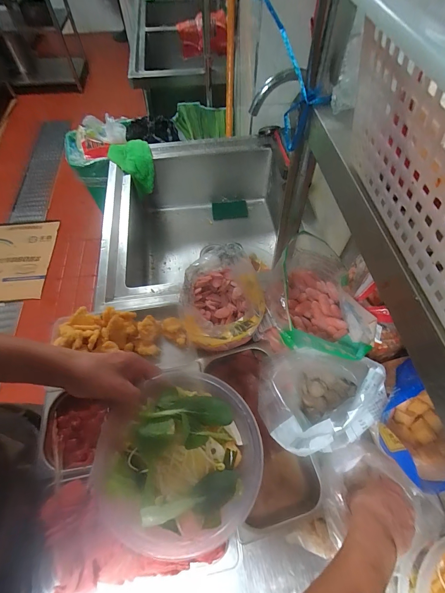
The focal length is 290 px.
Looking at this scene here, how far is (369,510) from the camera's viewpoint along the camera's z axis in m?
0.399

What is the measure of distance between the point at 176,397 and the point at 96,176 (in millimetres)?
1341

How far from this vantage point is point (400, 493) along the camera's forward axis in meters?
0.441

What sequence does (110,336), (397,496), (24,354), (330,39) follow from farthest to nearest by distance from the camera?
(110,336) > (397,496) > (24,354) > (330,39)

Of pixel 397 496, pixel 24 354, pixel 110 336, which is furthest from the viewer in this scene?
pixel 110 336

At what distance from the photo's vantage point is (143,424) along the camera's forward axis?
0.424 m

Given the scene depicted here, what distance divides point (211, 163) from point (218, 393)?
94.6 cm

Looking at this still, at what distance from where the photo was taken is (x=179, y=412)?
0.434 meters

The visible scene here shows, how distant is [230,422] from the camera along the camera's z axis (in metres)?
0.456

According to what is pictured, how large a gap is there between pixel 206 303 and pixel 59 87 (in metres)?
2.468

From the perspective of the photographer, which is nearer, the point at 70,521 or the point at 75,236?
the point at 70,521

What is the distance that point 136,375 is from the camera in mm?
437

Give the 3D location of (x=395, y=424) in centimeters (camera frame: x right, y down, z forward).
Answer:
(29.8, 21.9, 50.5)

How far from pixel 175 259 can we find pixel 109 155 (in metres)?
0.446

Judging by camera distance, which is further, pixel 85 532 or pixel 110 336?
pixel 110 336

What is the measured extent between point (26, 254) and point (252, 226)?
55.94 inches

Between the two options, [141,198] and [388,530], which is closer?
[388,530]

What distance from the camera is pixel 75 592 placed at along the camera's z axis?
436 mm

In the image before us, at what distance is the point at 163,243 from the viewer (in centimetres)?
130.4

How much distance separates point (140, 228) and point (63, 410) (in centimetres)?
81.1

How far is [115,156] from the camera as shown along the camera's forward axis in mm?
1055

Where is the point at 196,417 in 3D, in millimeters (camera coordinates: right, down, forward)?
(-39, 183, 444)

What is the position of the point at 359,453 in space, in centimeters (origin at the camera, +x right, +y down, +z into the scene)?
(23.8, 27.1, 50.9)
